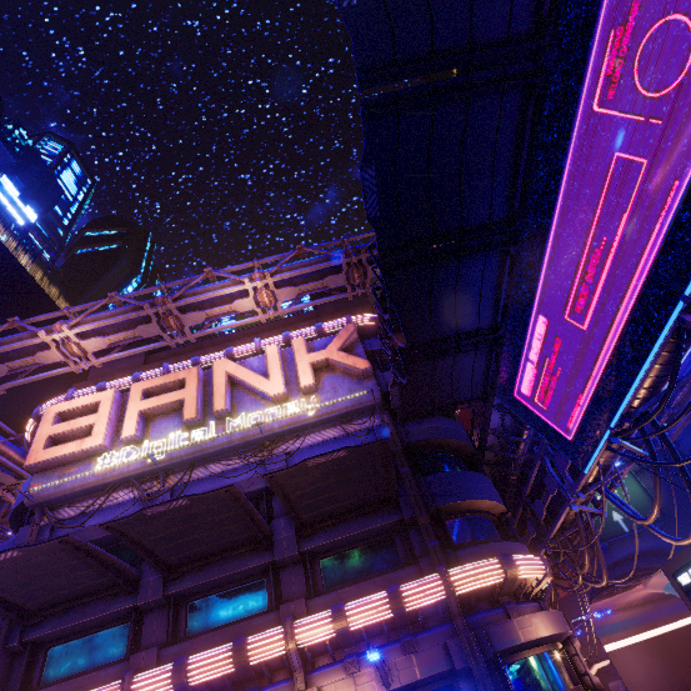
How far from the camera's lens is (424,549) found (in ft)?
47.2

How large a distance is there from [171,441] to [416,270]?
43.2ft

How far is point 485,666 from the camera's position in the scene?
11.2 m

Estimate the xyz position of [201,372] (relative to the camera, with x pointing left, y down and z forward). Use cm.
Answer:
(712, 143, 2030)

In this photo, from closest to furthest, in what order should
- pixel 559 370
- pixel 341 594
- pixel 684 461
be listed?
pixel 684 461
pixel 559 370
pixel 341 594

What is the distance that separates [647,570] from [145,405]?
4256cm

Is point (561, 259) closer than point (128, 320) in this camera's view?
Yes

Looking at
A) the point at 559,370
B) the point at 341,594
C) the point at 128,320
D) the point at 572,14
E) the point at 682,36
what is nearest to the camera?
the point at 682,36

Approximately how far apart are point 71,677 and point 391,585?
11226mm

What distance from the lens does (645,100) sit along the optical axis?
23.9 feet

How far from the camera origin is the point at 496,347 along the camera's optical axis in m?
14.8

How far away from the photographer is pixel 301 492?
13732 millimetres

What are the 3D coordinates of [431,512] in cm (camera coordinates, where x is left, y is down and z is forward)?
(-331, 642, 1490)

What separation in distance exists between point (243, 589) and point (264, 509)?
116 inches

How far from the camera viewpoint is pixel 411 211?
11.0m

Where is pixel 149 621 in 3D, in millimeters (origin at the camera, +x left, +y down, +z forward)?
(6966, 9889, 14326)

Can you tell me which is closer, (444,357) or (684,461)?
(684,461)

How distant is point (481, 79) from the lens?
915 cm

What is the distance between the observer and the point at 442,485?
615 inches

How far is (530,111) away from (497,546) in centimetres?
1377

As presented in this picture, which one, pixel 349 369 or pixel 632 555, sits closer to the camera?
pixel 349 369

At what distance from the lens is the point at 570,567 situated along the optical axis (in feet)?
60.3

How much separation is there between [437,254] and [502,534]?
12.1m
